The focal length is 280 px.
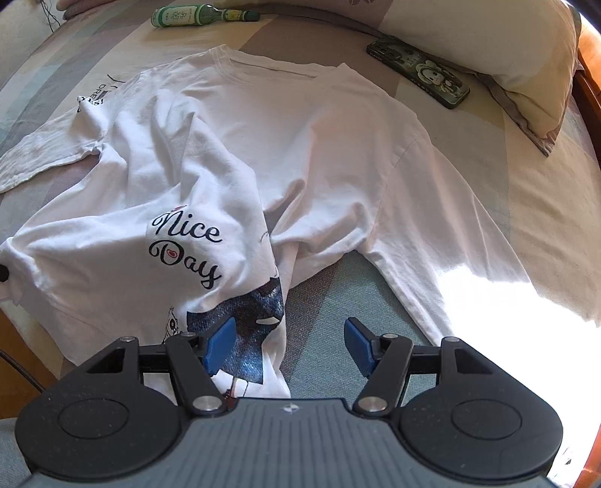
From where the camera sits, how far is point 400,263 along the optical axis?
0.762ft

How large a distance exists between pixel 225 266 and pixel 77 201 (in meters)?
0.27

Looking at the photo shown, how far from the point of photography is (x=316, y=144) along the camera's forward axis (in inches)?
10.84

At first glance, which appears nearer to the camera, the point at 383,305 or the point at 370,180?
the point at 383,305

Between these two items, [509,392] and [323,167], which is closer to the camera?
[509,392]

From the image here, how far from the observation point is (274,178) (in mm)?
265

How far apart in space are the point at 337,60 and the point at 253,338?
0.38m

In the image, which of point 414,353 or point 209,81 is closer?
point 414,353

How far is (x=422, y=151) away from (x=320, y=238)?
15.1cm

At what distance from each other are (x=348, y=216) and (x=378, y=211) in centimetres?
3.0

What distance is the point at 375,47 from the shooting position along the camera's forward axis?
31.7 centimetres

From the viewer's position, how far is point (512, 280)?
223 mm

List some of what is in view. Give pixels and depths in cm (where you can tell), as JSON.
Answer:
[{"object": "green cartoon case", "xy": [419, 73], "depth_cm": 30.5}, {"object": "pillow", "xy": [488, 45]}, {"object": "green bottle", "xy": [199, 14]}]

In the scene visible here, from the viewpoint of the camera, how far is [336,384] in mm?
214

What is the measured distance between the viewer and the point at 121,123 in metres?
0.30

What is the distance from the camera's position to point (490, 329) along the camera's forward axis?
21.1 centimetres

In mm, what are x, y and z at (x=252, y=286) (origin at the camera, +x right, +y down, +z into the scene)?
(-23, 17, 168)

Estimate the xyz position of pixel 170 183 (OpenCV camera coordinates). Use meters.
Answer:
(-0.127, -0.079, 0.270)
